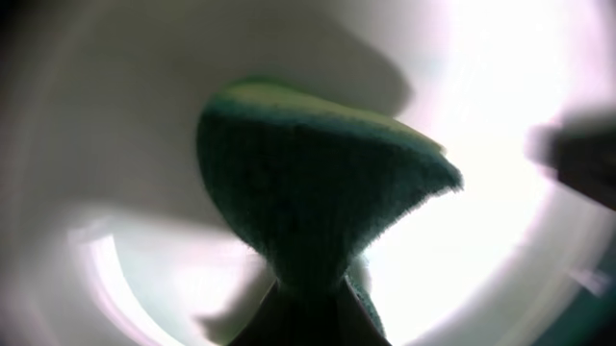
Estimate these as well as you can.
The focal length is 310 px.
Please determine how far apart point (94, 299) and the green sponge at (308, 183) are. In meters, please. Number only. 0.086
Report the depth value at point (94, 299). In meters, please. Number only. 0.106
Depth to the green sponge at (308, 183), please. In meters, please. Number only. 0.089
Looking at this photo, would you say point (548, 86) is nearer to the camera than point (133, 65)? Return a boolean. False
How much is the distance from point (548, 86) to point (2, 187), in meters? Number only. 0.175
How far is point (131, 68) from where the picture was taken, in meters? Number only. 0.083
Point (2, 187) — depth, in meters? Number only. 0.086
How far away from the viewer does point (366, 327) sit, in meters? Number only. 0.060
